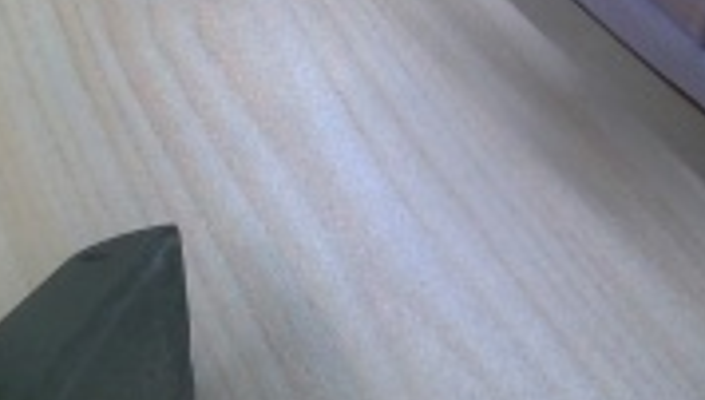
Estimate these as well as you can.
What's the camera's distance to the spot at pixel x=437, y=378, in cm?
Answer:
10.3cm.
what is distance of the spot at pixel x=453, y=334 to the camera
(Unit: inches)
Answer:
4.2in.
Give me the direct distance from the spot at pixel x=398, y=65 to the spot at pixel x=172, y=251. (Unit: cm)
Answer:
5.2cm.
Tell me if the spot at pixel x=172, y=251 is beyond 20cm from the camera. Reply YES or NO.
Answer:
NO.
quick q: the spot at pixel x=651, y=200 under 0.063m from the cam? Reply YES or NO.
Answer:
NO.
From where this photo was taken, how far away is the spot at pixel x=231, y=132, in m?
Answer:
0.124m.
